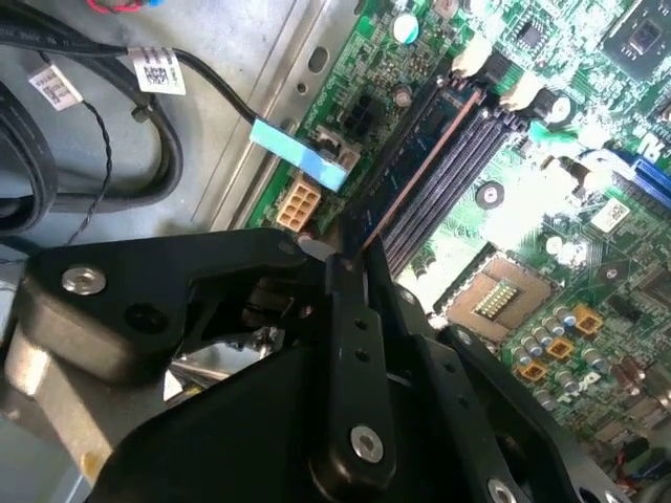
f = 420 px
Input: Compute the depth of the ram at x=419, y=161 in camera coordinates.
A) 5.1 in
B) 10.0 in
C) 19.5 in
D) 38.3 in
Output: A)
Input: In this image, is the green motherboard at x=566, y=210 over 3 in away from the camera?
A) Yes
B) No
Output: A)
Input: Identify whichever of the point at x=442, y=151 and the point at x=17, y=348 lies farther from the camera.
A) the point at x=442, y=151
B) the point at x=17, y=348
Output: A)
Input: In this image, is the point at x=67, y=283 over 1.4 in away from the camera?
A) No
B) Yes
Output: B)
Input: distance camera the point at x=644, y=234
A) 3.9 in
B) 7.1 in
Output: B)
Input: Check which of the point at x=403, y=378 and the point at x=240, y=350 is farther from the camera.
A) the point at x=240, y=350
B) the point at x=403, y=378
Output: A)
